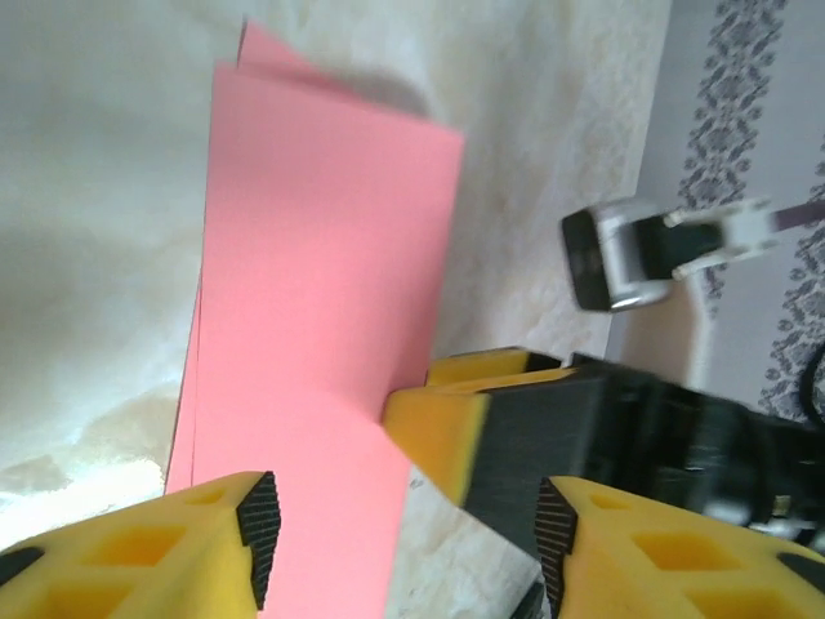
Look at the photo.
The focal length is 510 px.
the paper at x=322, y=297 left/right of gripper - left
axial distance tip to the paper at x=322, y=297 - 8 centimetres
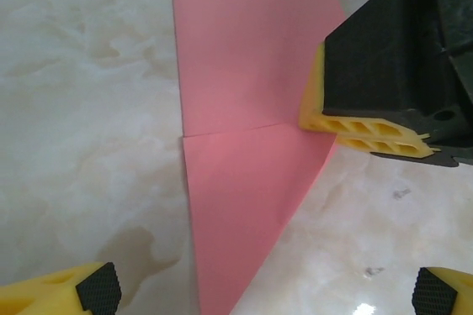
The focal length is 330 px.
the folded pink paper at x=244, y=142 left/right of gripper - left
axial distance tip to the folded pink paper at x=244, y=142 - 10 centimetres
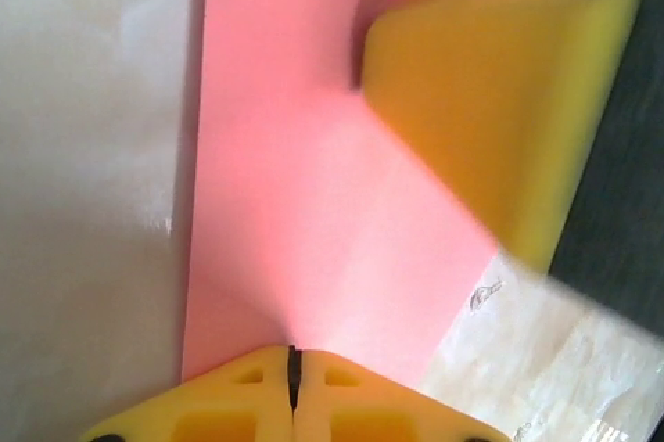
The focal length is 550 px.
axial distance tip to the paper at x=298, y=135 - 1 centimetre
